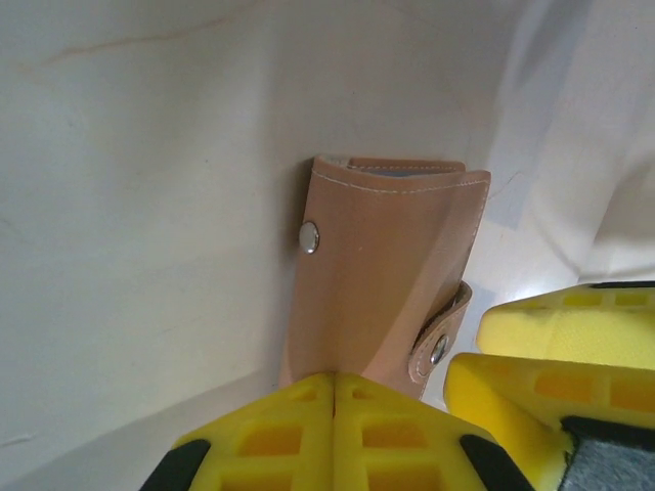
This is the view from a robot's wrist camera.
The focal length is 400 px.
the spot at pixel (17,149) z-depth: 4.9 cm
the spot at pixel (416,375) distance from lens: 12.3 cm
farther from camera (the spot at pixel (392,150) vs the spot at pixel (550,414)): The spot at pixel (392,150)
measured depth of the spot at pixel (445,342): 13.2 cm
the spot at pixel (249,24) depth value: 6.6 cm
the spot at pixel (249,24) → the spot at pixel (550,414) length: 8.6 cm
the spot at pixel (624,96) z distance from camera: 35.1 cm
line length the spot at pixel (17,149) to the spot at pixel (624,96): 44.1 cm
